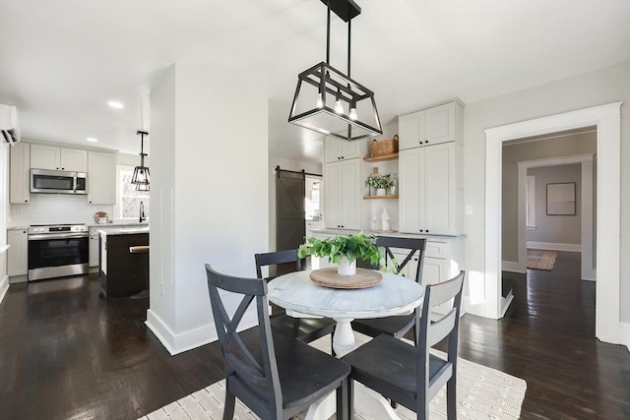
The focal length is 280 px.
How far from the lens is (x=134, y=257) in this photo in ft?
13.3

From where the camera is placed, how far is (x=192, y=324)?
2562mm

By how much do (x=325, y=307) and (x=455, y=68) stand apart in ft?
8.28

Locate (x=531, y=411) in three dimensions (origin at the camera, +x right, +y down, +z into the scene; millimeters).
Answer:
(1302, 1216, 1710)

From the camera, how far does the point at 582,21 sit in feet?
6.51

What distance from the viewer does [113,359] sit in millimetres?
2326

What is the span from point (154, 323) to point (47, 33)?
259cm

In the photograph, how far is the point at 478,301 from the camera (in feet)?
11.0

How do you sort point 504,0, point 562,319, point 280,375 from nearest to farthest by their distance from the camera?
1. point 280,375
2. point 504,0
3. point 562,319

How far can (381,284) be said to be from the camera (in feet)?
5.63

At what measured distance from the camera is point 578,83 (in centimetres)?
278

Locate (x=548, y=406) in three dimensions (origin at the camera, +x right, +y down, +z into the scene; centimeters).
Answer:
(144, 122, 175)

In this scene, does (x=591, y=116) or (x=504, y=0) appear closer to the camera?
(x=504, y=0)

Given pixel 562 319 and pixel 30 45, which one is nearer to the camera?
pixel 30 45

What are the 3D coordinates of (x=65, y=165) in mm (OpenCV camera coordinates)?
(-4674, -830, 5316)

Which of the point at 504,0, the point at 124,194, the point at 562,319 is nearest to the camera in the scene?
the point at 504,0

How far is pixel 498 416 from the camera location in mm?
1667

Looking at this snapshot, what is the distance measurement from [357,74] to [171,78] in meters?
1.70

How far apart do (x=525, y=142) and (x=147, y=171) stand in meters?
7.01

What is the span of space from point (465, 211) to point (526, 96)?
4.58 ft

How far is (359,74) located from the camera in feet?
8.90

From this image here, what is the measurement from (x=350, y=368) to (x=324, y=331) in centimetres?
45

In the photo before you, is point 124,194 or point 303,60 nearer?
point 303,60
